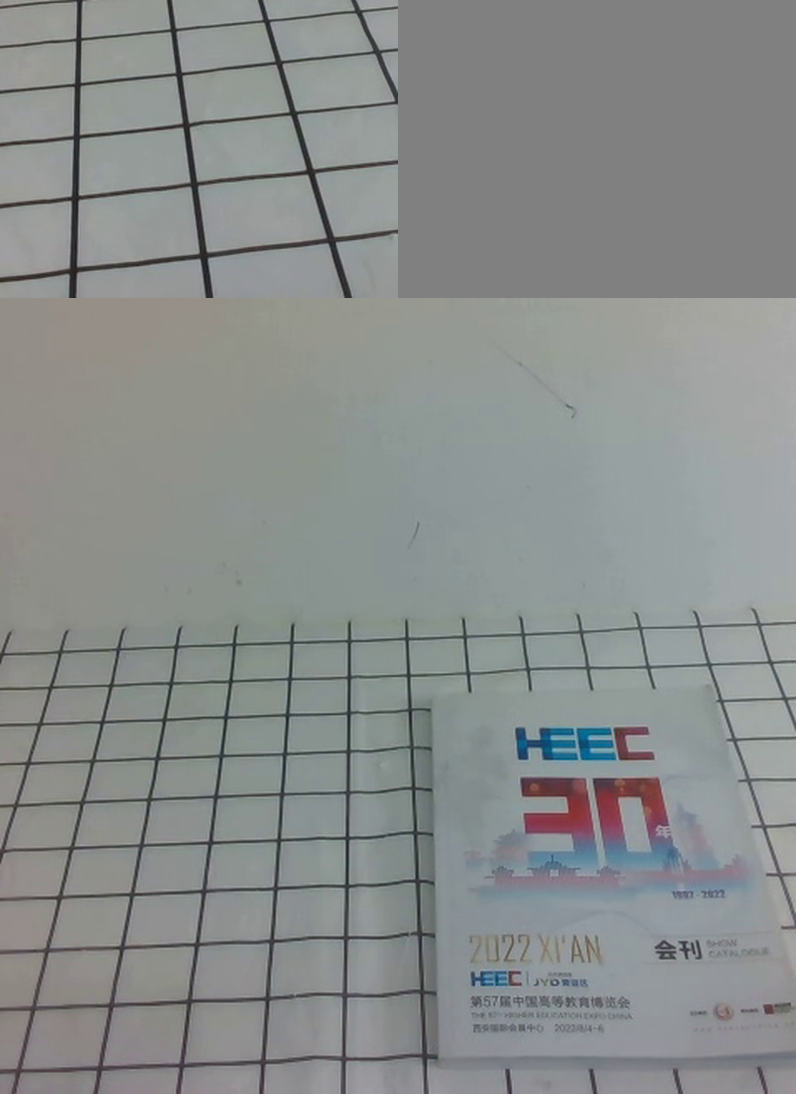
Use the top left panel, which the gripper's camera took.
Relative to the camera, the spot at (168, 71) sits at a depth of 17 inches.
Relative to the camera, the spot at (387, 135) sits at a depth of 15 inches.
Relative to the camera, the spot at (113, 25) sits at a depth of 18 inches.
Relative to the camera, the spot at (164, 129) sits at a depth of 15 inches.
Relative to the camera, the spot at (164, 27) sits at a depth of 18 inches.
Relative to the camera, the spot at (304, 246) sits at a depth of 13 inches.
